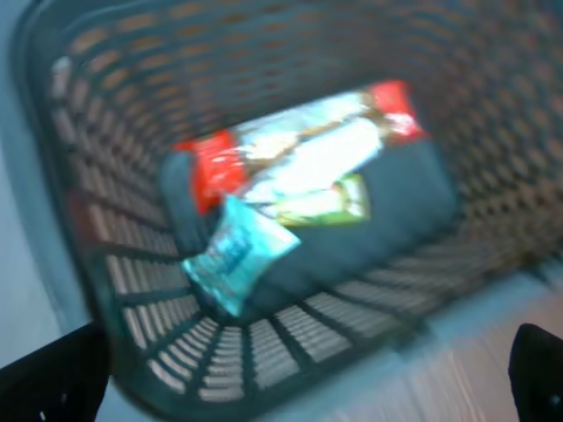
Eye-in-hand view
[request] The green packet seen at (332, 203) — depth (centimeters)?
[reply] 43.5
[request] Depth of point (242, 254) from the viewer (centimeters)?
[reply] 38.8
[request] How long would a straight line from the teal packet seen at (238, 251) to the red-and-white packet seen at (273, 133) be (centimeters)?
[reply] 15.3
[request] Seen from the camera, which is farther off, the red-and-white packet seen at (273, 133) or the teal packet seen at (238, 251)?
[reply] red-and-white packet
[request] which one is more distant point (463, 127) or point (81, 286)
[reply] point (463, 127)
[request] Figure out whether point (33, 346) or point (219, 56) is nearer the camera.
[reply] point (219, 56)
[request] I want to know how far point (242, 254) is from the green packet seen at (332, 203). [centimeters]
[reply] 12.1
